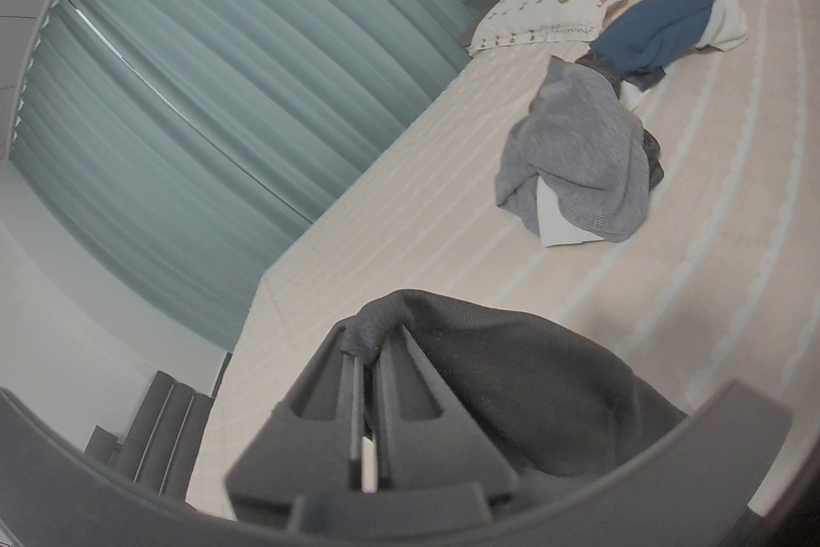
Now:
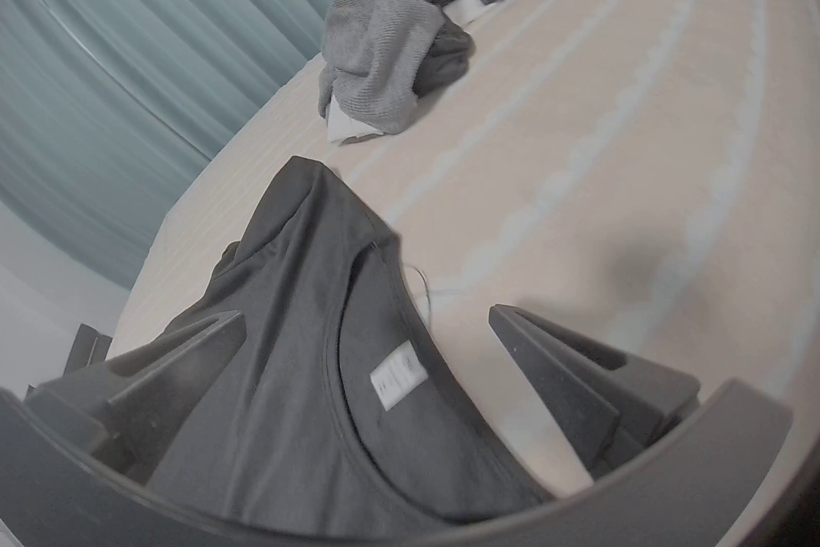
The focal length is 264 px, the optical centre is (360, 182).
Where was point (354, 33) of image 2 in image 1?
[574, 144]
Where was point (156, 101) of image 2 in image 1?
[250, 164]
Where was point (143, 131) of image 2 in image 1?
[237, 193]
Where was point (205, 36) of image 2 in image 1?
[298, 101]
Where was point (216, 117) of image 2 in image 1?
[311, 179]
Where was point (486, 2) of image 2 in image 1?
[642, 89]
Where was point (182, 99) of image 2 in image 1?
[277, 162]
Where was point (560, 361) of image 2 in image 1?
on the gripper
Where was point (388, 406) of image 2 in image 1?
out of view
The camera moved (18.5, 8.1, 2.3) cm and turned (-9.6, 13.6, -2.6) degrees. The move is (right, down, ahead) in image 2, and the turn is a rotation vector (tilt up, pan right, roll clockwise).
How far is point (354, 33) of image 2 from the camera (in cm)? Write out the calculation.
In image 1: (574, 144)
Lens distortion: too large to triangulate
Depth ≈ 25.8 cm
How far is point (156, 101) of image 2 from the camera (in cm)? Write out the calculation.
In image 1: (250, 164)
Lens distortion: too large to triangulate
Depth ≈ 118.5 cm
